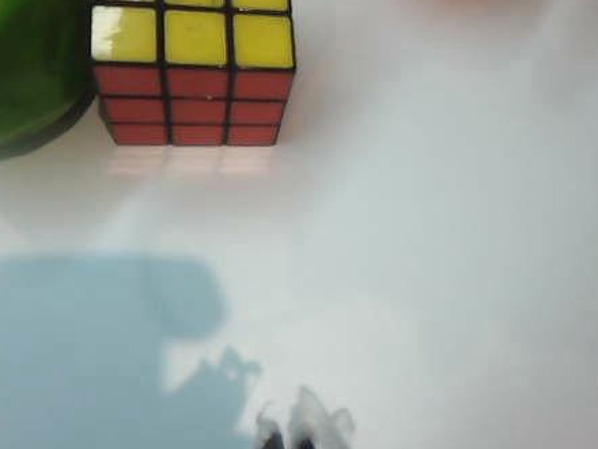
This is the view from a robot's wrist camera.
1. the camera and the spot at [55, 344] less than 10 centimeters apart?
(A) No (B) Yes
A
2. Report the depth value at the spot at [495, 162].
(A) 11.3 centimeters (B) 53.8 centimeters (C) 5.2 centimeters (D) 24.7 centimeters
D
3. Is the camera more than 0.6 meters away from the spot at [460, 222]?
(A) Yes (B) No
B
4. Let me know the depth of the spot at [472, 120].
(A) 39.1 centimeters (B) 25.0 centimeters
B
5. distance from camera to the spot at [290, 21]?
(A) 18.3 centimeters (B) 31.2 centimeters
A
